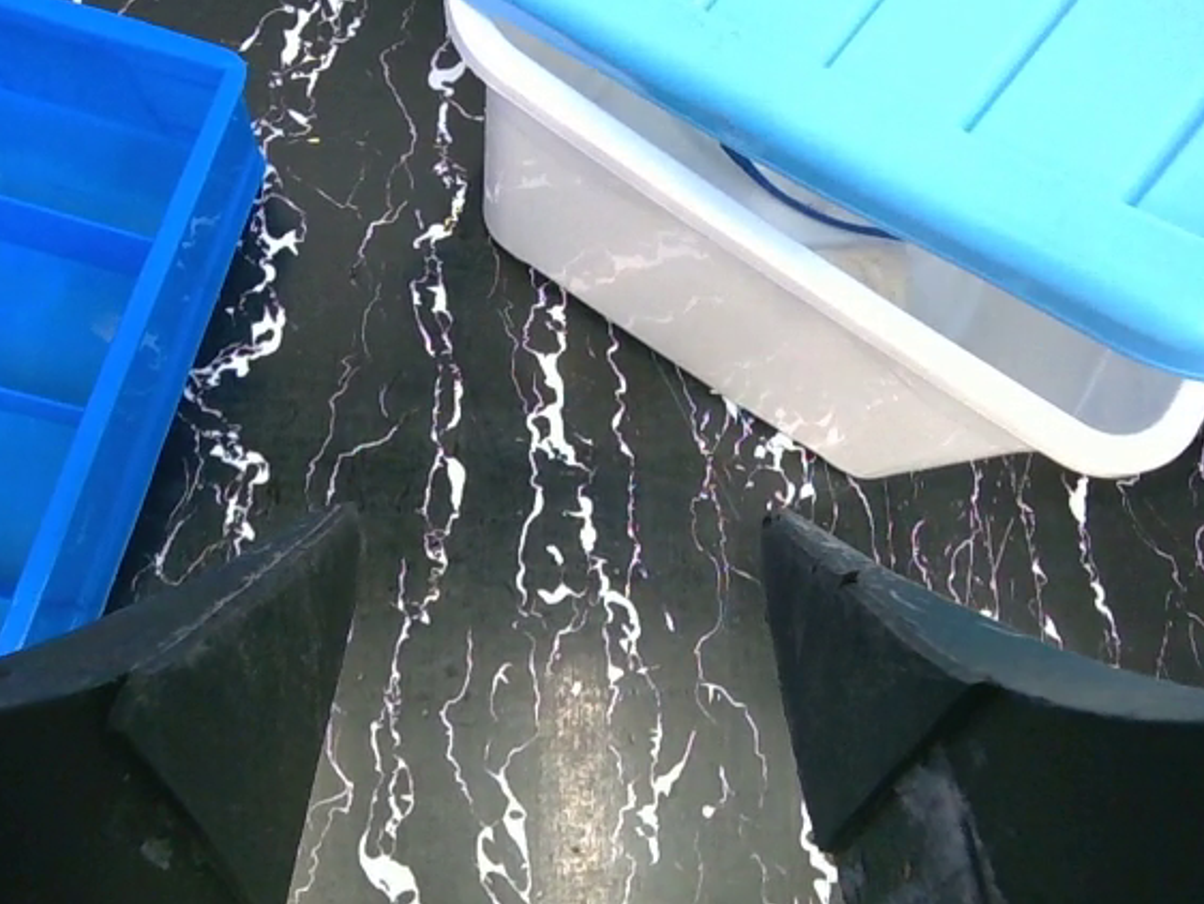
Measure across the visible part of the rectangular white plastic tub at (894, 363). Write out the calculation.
Actual size ≈ 28.7 cm
Edges: (487, 151), (1123, 475)
Size in the image = sqrt((1123 - 487)^2 + (475 - 151)^2) = 714 px
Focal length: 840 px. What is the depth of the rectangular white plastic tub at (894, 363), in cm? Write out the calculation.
Depth = focal length * actual size / size in the image = 840 * 28.7 / 714 = 33.8 cm
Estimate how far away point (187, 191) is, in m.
0.358
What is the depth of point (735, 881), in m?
0.412
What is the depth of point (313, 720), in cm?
12.4
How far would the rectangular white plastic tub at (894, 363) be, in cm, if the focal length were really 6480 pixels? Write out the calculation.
Depth = focal length * actual size / size in the image = 6480 * 28.7 / 714 = 260.5 cm
